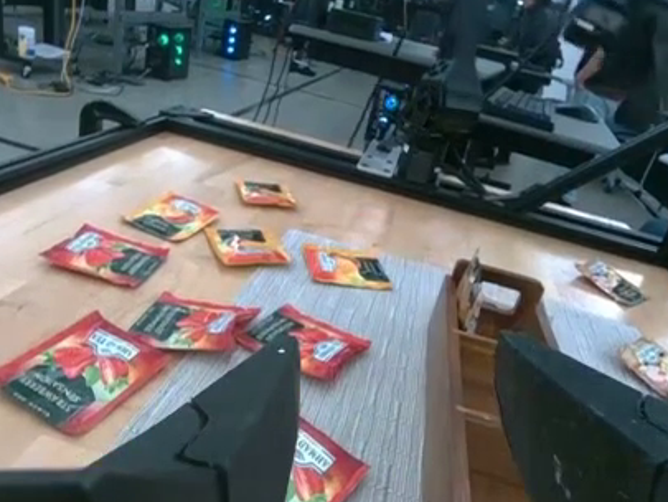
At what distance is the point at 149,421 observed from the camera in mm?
285

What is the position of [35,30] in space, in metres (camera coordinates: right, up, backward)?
(-2.042, 1.506, -3.671)

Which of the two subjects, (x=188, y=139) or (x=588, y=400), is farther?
(x=188, y=139)

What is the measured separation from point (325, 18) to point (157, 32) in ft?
9.88

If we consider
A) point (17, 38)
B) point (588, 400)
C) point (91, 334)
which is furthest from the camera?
point (17, 38)

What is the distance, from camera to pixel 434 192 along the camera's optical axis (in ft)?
2.33

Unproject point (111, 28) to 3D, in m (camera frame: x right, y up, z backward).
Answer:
(-1.589, 1.583, -3.829)

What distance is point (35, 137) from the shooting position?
2.64 meters

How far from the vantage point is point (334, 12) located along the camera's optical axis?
1.14 m

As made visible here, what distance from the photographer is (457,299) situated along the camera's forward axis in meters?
0.39

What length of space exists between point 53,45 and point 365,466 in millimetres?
4095

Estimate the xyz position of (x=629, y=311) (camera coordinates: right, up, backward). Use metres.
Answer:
(0.305, -0.062, -0.542)

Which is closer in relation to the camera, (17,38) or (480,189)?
(480,189)

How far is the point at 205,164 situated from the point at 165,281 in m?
0.28

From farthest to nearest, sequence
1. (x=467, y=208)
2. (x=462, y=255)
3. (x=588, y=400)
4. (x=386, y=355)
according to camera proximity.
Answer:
(x=467, y=208) → (x=462, y=255) → (x=386, y=355) → (x=588, y=400)

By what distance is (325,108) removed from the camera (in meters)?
3.81

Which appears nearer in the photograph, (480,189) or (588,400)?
(588,400)

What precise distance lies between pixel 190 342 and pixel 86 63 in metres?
3.95

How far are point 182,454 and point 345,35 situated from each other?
1.20 meters

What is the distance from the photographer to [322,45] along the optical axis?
1.15m

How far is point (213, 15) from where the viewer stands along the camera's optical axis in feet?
14.21

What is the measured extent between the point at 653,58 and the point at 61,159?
0.54 meters

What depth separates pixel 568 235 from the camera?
696 mm
